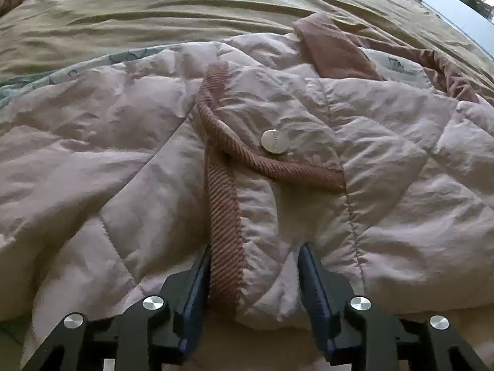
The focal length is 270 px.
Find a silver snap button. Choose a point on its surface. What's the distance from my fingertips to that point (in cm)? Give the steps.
Where the fingertips would meet: at (254, 259), depth: about 13.1 cm
Silver snap button: at (274, 142), depth: about 12.7 cm
Forward = object depth - fingertip depth = 12.7 - 13.1 = -0.4 cm
Right of the fingertips: about 0.9 cm
Down from the fingertips: about -5.6 cm
Straight-line distance = sqrt(forward^2 + right^2 + down^2) = sqrt((-0.4)^2 + 0.9^2 + (-5.6)^2) = 5.7 cm
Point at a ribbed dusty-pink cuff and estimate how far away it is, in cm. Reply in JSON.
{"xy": [227, 233], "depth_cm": 10.3}
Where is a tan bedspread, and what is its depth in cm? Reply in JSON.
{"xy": [176, 3], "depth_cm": 33.7}
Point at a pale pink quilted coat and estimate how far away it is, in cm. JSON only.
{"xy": [409, 179], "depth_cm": 12.2}
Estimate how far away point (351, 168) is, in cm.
12.4
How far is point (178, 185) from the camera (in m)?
0.129
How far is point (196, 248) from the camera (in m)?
0.116
